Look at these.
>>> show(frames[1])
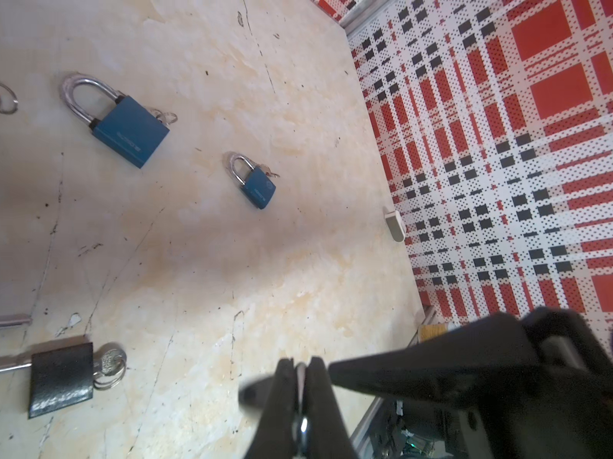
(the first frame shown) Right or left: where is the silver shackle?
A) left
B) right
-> A)
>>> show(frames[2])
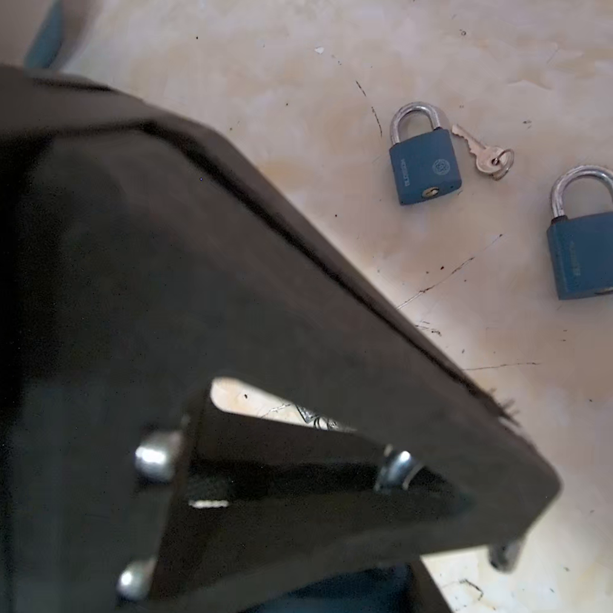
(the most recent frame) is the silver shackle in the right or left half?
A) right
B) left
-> A)
